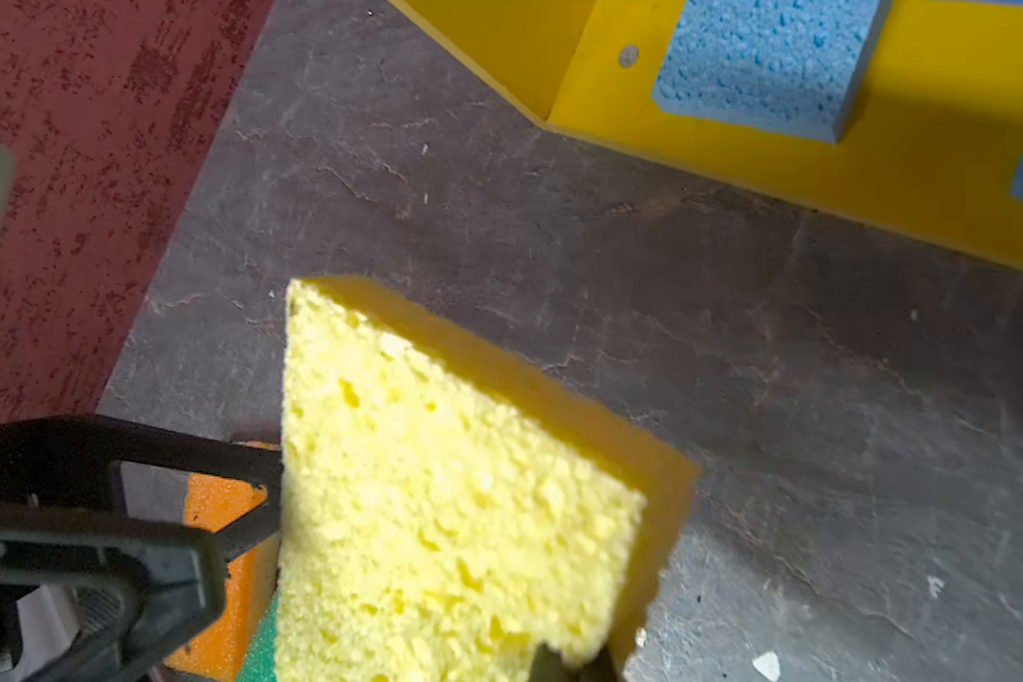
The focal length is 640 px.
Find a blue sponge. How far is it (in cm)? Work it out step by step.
Pixel: (771, 47)
Opposite edges: (674, 34), (864, 69)
Size in the image = √((864 - 674)² + (69 - 34)²) = 193 px
True size ≈ 7.4 cm
Distance from the camera = focal length · true size / size in the image = 640 · 7.4 / 193 = 24.5 cm
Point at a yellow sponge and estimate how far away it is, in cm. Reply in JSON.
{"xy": [480, 510], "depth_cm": 9.3}
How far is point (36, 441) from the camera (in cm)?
19.0
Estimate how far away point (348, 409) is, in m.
0.109
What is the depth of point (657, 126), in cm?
27.2
